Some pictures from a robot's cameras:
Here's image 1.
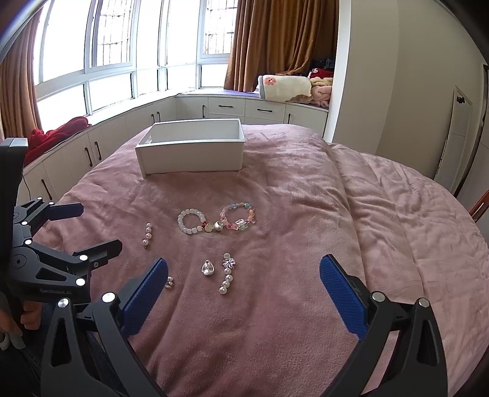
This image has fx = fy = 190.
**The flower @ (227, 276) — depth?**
Roughly 0.270 meters

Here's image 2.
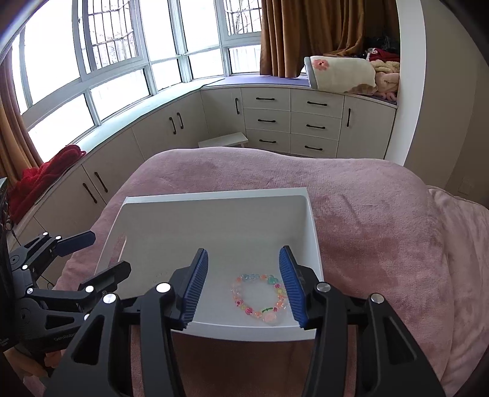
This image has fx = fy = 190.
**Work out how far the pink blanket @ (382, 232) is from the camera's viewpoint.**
Roughly 0.232 meters

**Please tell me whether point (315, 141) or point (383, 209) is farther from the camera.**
Point (315, 141)

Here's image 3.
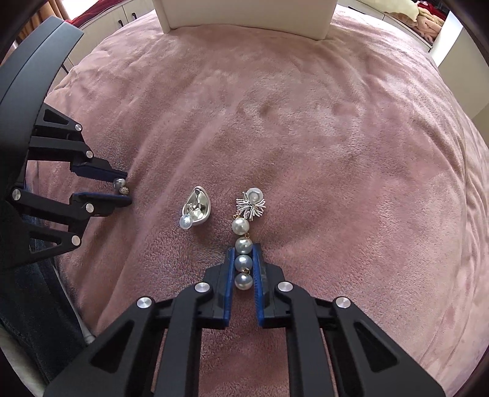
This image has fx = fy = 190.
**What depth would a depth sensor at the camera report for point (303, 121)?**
Roughly 0.145 meters

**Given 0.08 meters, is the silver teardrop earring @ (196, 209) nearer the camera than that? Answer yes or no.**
No

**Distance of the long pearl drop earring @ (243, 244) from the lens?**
Roughly 0.116 meters

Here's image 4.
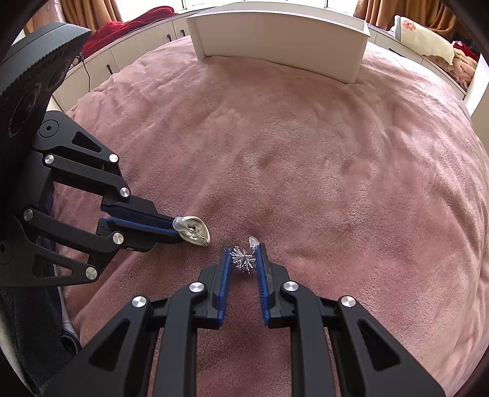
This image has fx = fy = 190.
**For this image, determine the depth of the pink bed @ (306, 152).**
Roughly 0.152 meters

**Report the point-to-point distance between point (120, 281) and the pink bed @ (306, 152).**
Roughly 0.191 meters

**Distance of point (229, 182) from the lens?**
Roughly 0.146 meters

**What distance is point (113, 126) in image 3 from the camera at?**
Roughly 0.157 meters

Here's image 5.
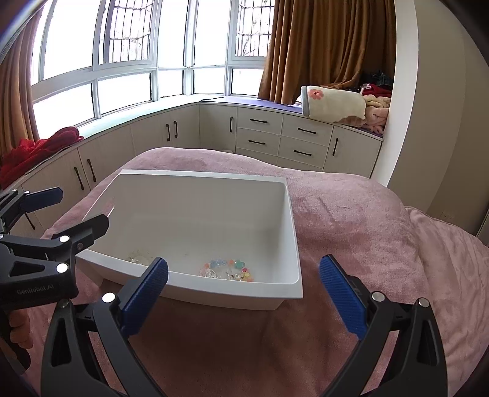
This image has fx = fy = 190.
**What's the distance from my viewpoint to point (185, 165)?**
Roughly 0.458 meters

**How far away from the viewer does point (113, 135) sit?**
Roughly 0.781 meters

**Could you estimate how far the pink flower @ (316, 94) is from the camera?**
Roughly 1.005 meters

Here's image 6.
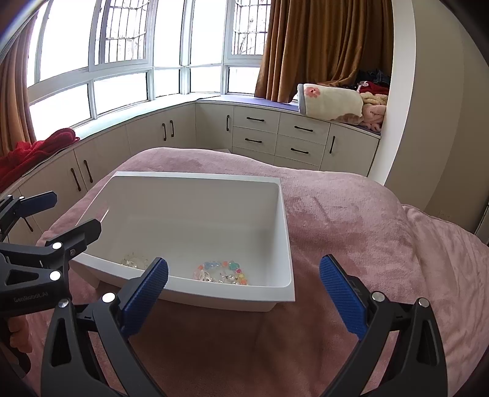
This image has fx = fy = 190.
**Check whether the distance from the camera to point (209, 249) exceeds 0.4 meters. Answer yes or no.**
No

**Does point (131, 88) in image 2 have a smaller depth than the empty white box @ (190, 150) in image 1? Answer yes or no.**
No

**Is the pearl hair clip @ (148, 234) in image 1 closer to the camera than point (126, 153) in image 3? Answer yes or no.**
No

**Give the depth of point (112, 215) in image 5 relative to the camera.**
Roughly 0.265 meters

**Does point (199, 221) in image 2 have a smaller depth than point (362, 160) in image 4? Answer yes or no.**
No

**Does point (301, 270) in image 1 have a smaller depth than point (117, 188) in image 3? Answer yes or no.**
No

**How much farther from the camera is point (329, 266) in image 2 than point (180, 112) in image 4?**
0.047 meters

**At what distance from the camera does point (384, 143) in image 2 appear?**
Roughly 0.985 meters

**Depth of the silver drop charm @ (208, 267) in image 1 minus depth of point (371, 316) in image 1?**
Roughly 0.225 meters

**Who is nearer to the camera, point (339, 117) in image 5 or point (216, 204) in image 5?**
Point (216, 204) in image 5

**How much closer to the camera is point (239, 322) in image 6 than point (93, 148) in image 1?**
0.628 meters

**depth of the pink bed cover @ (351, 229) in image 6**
Roughly 0.274 meters

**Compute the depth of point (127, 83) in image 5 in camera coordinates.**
Roughly 1.225 meters

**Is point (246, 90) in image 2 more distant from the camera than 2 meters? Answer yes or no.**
No

